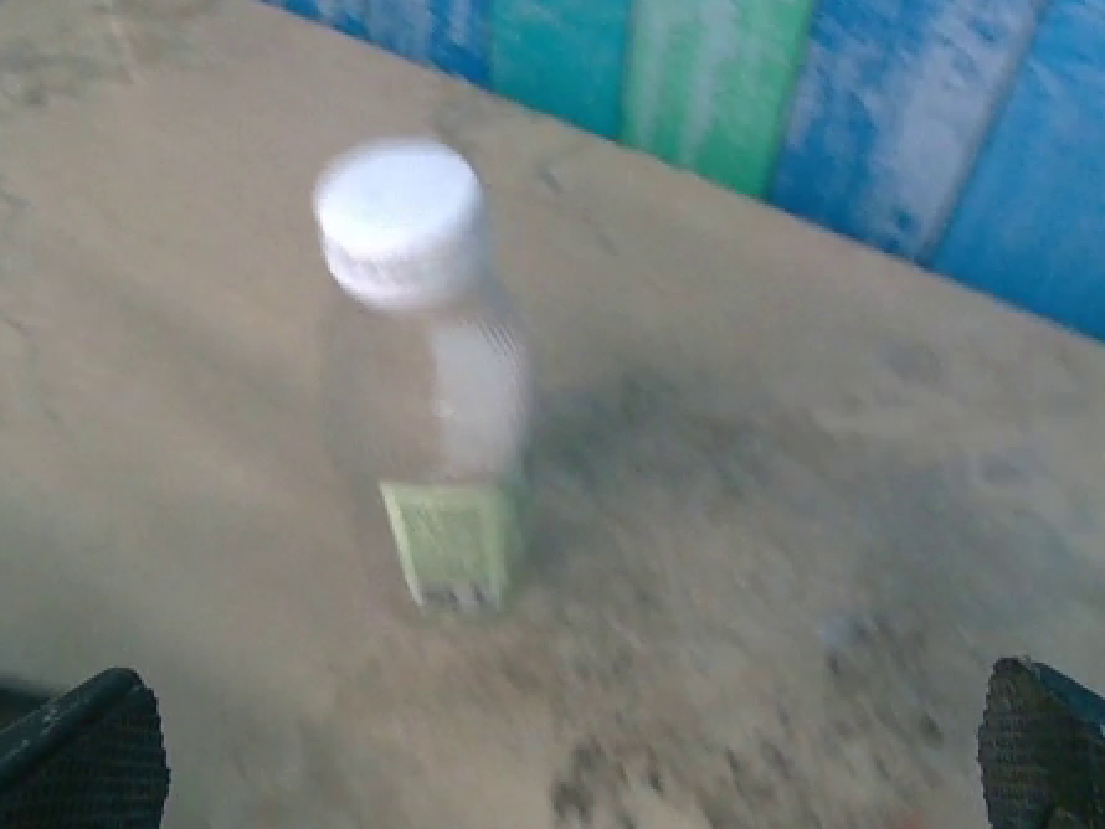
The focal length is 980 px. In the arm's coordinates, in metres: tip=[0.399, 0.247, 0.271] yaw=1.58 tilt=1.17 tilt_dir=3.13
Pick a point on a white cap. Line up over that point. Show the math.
White cap: at (398, 204)
Spot straight below the gripper: below the picture
Offset right in the picture ≈ -0.038 m
Offset up in the picture ≈ 0.142 m
Picture right, in the arm's axes = (cos(yaw), sin(yaw)) = (cos(1.58), sin(1.58)) = (-0.009, 1.000)
Picture up, in the arm's axes = (-sin(yaw), cos(yaw)) = (-1.000, -0.009)
Move = offset right × picture right + offset up × picture up = -0.038 × (-0.009, 1.000) + 0.142 × (-1.000, -0.009) = (-0.142, -0.039) m
New position = tip + move = (0.399, 0.247) + (-0.142, -0.039) = (0.257, 0.208) m
Distance to move = √((-0.142)² + (-0.039)²) = 0.147 m
Already lined up (within 0.02 m)? 0.147 ≥ 0.02, so no
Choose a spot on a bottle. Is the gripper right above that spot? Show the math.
Bottle: at (425, 343)
Spot straight below the gripper: below the picture
Offset right in the picture ≈ -0.034 m
Offset up in the picture ≈ 0.132 m
Picture right, in the arm's axes = (cos(yaw), sin(yaw)) = (cos(1.58), sin(1.58)) = (-0.009, 1.000)
Picture up, in the arm's axes = (-sin(yaw), cos(yaw)) = (-1.000, -0.009)
Move = offset right × picture right + offset up × picture up = -0.034 × (-0.009, 1.000) + 0.132 × (-1.000, -0.009) = (-0.132, -0.035) m
New position = tip + move = (0.399, 0.247) + (-0.132, -0.035) = (0.267, 0.212) m
Distance to move = √((-0.132)² + (-0.035)²) = 0.137 m
Lined up (within 0.02 m)? 0.137 ≥ 0.02, so no
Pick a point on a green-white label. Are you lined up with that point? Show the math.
Green-white label: at (460, 539)
Spot straight below the gripper: below the picture
Offset right in the picture ≈ -0.029 m
Offset up in the picture ≈ 0.119 m
Picture right, in the arm's axes = (cos(yaw), sin(yaw)) = (cos(1.58), sin(1.58)) = (-0.009, 1.000)
Picture up, in the arm's axes = (-sin(yaw), cos(yaw)) = (-1.000, -0.009)
Move = offset right × picture right + offset up × picture up = -0.029 × (-0.009, 1.000) + 0.119 × (-1.000, -0.009) = (-0.119, -0.030) m
New position = tip + move = (0.399, 0.247) + (-0.119, -0.030) = (0.280, 0.217) m
Distance to move = √((-0.119)² + (-0.030)²) = 0.123 m
Lined up (within 0.02 m)? 0.123 ≥ 0.02, so no
